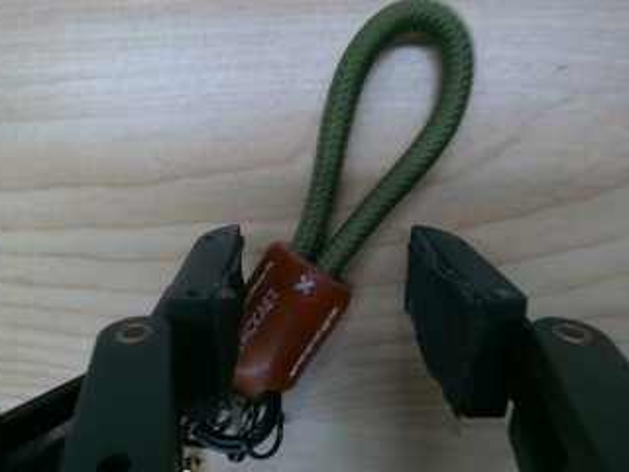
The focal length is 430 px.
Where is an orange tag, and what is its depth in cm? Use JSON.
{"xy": [297, 299], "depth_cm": 10.3}
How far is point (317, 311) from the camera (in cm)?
10.4
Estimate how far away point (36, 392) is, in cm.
13.4
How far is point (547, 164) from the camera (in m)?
0.102
